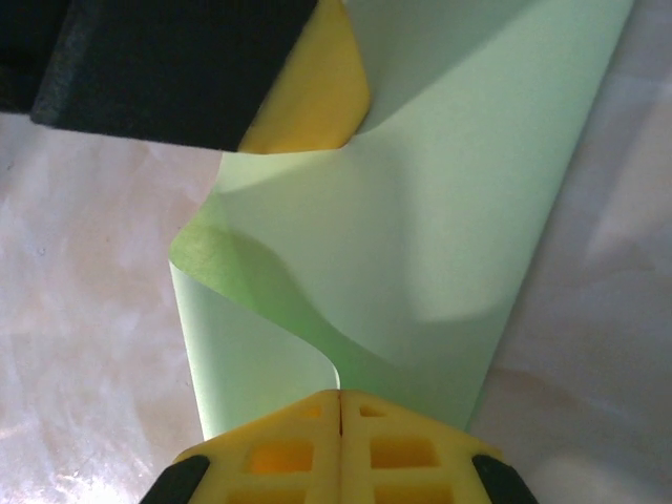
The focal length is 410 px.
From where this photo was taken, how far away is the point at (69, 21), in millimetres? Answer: 53 millimetres
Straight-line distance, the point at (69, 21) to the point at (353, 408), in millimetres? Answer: 76 millimetres
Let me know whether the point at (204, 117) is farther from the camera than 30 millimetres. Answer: Yep
